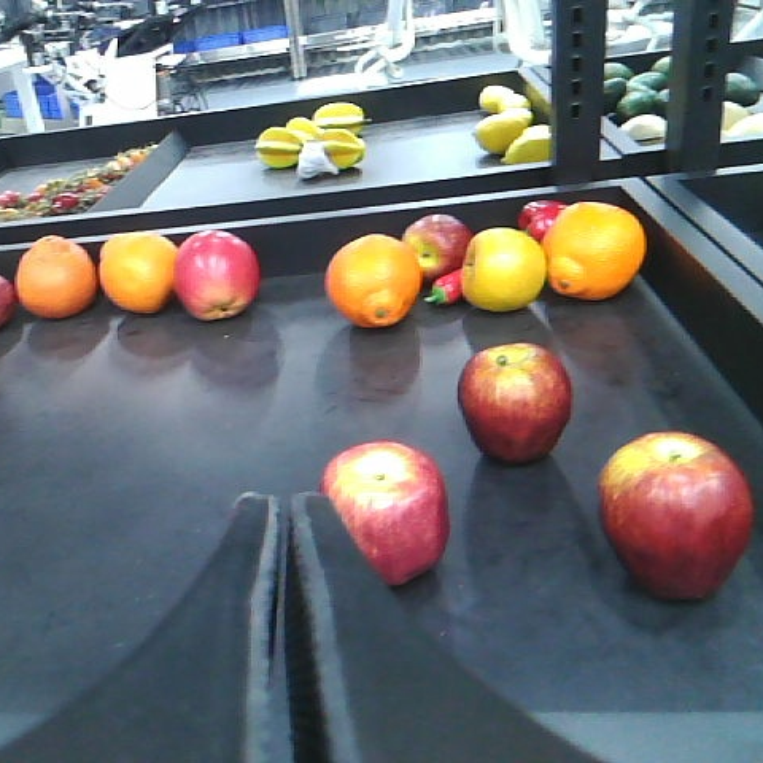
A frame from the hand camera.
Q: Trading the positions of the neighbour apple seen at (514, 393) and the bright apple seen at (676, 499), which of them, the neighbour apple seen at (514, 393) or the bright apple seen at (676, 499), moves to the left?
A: The bright apple.
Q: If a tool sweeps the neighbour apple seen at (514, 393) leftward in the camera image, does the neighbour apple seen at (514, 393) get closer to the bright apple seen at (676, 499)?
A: No.
